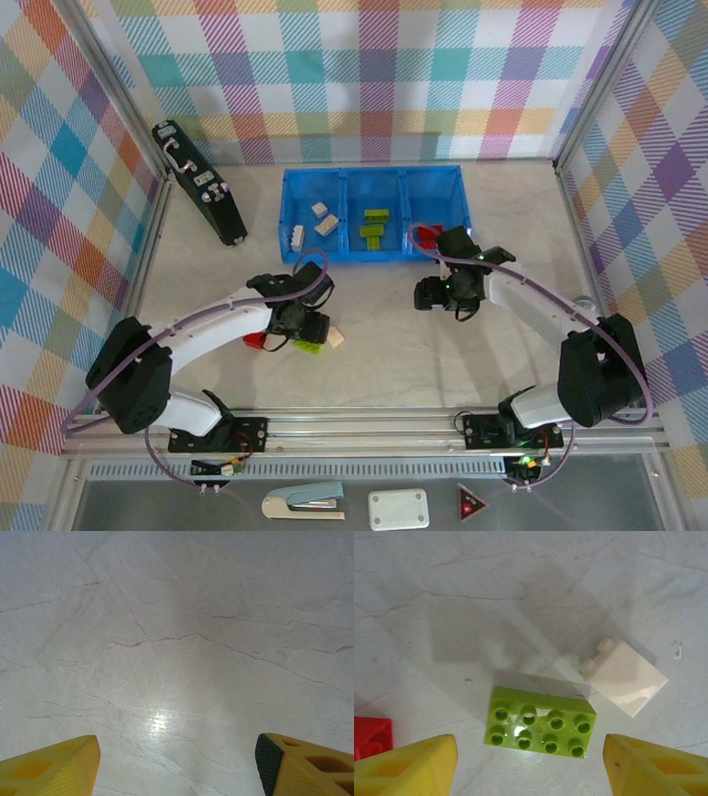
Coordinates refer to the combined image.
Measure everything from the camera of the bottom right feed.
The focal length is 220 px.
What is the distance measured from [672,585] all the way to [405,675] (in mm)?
177

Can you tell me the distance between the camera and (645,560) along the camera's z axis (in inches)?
4.97

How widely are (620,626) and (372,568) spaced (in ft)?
0.499

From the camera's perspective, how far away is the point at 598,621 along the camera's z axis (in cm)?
13.4

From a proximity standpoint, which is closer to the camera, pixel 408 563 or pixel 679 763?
pixel 679 763

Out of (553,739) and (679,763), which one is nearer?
(679,763)

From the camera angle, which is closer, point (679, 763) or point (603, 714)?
point (679, 763)

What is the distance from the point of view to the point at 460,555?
0.409 feet

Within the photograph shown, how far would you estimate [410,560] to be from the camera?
125mm

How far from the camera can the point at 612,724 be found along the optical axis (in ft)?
0.496

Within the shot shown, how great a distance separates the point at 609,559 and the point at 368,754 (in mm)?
185

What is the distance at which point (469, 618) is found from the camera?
0.133 metres

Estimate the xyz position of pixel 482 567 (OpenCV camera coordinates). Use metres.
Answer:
(-0.026, -0.057, 0.126)

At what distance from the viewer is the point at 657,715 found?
150 millimetres

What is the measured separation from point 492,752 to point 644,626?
13.3cm

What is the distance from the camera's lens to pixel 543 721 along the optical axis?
129mm

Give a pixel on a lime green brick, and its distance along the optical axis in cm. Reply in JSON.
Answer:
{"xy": [541, 723], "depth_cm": 12.9}

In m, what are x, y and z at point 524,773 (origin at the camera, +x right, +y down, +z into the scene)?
(-0.002, 0.081, 0.160)
